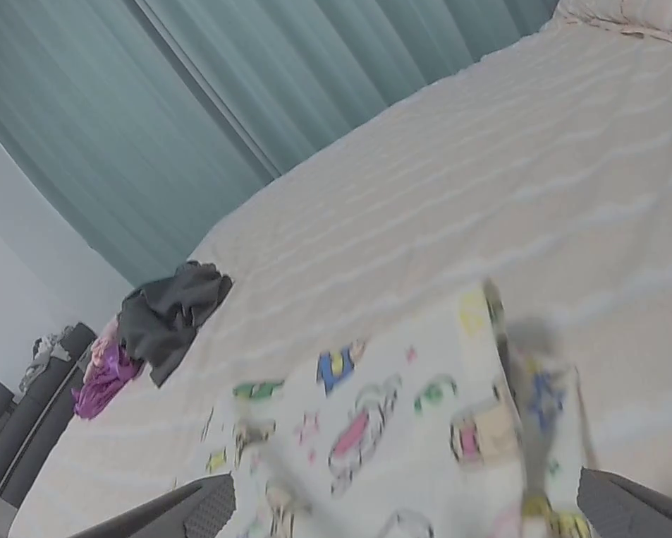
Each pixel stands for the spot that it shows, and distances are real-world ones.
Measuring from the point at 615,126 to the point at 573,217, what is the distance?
153 millimetres

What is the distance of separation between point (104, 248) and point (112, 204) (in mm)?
445

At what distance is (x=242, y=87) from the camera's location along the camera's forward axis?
61.68 inches

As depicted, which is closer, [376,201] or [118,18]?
[376,201]

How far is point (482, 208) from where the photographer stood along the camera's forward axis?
334 mm

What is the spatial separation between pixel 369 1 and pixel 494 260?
1.397 metres

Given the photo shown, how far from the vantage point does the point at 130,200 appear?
6.952ft

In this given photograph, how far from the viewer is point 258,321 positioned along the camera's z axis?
1.586ft

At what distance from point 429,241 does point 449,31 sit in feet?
4.176

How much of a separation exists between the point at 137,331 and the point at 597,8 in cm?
109.5

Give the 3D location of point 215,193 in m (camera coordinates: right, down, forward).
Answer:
(-0.651, -0.403, 1.947)

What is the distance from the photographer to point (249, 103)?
1605 mm

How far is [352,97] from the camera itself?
1477mm

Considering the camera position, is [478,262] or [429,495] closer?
[429,495]

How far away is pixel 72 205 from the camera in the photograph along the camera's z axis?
226.8 centimetres

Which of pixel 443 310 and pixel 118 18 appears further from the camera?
pixel 118 18

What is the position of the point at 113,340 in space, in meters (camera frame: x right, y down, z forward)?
(-0.500, 0.148, 0.754)

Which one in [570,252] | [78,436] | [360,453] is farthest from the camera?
[78,436]

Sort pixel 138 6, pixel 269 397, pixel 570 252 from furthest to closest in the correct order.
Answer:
pixel 138 6 > pixel 269 397 > pixel 570 252

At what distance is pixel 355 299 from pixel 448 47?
1.317m

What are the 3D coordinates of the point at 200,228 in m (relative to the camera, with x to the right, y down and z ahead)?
(-0.794, -0.240, 2.120)

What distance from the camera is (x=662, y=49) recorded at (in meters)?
0.343

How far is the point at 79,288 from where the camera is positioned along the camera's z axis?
2303 mm
